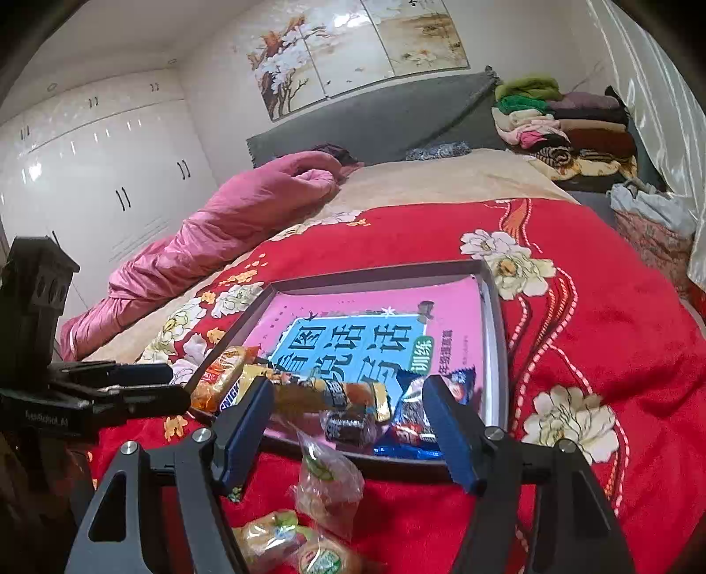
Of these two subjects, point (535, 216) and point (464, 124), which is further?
point (464, 124)

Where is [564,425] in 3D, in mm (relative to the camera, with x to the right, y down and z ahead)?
(162, 88, 142)

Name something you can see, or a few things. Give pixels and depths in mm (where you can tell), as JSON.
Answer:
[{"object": "dark candy", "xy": [347, 426], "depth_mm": 170}, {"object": "pink quilt", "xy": [229, 229], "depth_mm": 752}, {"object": "blue Oreo pack", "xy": [414, 415], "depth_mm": 163}, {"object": "clear packet", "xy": [326, 481]}]

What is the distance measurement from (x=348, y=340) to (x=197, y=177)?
3.010m

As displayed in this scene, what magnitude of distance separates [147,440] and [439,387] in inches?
12.73

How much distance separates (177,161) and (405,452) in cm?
313.4

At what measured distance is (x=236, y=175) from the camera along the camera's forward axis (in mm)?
794

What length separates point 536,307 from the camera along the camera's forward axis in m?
0.218

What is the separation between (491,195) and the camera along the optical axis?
574 millimetres

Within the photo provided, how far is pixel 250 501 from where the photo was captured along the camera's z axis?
16.0 cm

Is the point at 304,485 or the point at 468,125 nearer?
the point at 304,485

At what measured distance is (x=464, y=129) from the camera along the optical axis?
1.460m

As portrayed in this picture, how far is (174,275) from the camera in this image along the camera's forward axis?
679 millimetres

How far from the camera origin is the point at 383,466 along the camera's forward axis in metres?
0.142

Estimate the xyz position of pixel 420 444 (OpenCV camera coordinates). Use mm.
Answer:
(43, 83, 148)

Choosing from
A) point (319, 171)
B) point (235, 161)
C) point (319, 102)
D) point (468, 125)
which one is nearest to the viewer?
point (319, 171)

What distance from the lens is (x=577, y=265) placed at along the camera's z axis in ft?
0.790

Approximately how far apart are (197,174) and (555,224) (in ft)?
10.233
